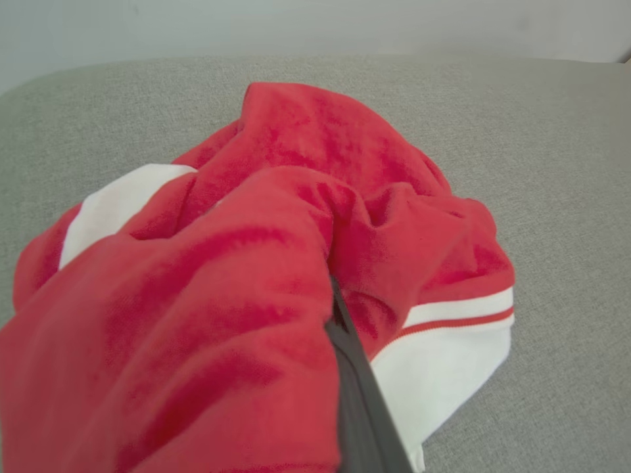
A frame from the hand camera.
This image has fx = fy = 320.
The seat @ (585, 165) is less than 160 millimeters from camera, true?
No.
Between pixel (623, 321) and pixel (488, 414), which is nearer the lens? Use a full sentence.
Of pixel (488, 414) and pixel (623, 321), the camera is closer to pixel (488, 414).
What's the straight distance from the seat @ (585, 165) over to pixel (488, 414)? Use a full sentence.
The vector from the seat @ (585, 165) to pixel (488, 414) has a length of 222 millimeters.
Quick one: pixel (607, 216) or pixel (531, 347), which is farther out from the camera? Use a full sentence.
In this photo, of pixel (531, 347) and pixel (607, 216), the more distant one is pixel (607, 216).
